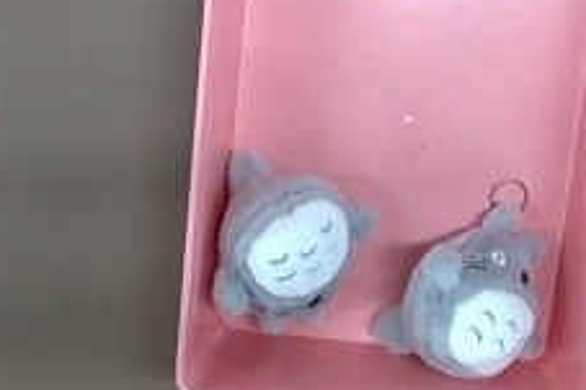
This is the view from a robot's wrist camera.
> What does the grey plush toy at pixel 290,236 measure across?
Around 7.7 centimetres, I'd say.
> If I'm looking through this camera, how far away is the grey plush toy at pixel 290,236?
Close to 59.2 centimetres.
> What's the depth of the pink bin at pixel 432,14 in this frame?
Somewhere near 62.9 centimetres.
